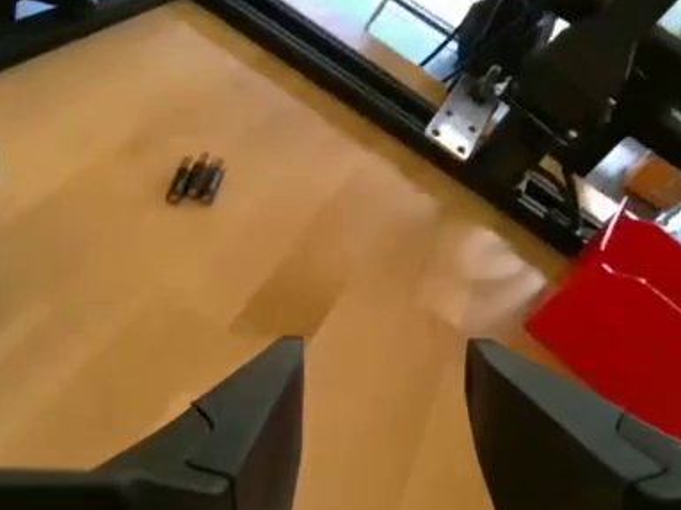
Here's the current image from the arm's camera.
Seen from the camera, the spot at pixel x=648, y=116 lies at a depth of 0.813 m.
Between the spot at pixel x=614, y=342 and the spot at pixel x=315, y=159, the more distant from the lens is the spot at pixel x=315, y=159.
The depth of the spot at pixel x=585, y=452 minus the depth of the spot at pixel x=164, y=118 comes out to -0.377 m.
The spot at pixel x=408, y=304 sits 0.434 m from the camera.
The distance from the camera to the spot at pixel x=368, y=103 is 0.571 m.
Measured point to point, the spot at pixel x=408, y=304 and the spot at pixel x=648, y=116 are 0.580 m apart.
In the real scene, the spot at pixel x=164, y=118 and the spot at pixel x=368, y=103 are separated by 0.214 m, point to point.
